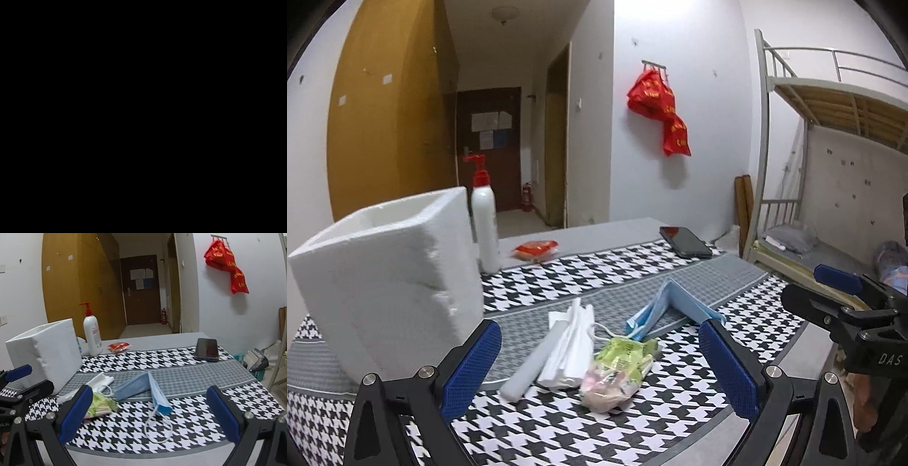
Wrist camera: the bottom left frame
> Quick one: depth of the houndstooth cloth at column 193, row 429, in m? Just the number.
0.185
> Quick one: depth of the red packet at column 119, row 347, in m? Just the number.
0.492
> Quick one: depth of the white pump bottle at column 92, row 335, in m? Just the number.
0.463
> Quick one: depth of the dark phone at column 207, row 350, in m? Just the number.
0.412
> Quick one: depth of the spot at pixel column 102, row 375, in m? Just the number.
0.321
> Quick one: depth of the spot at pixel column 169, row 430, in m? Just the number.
0.191
